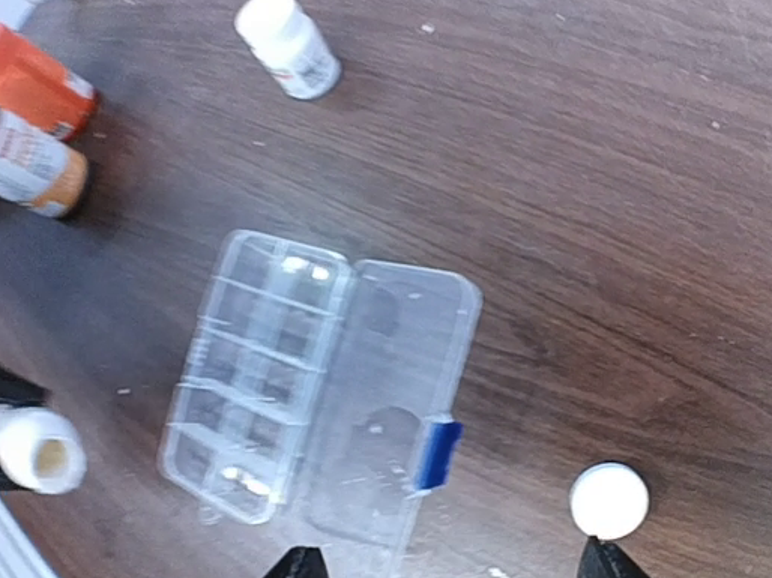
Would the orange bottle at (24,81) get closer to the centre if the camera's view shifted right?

no

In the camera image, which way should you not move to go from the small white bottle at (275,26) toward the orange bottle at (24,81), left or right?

right

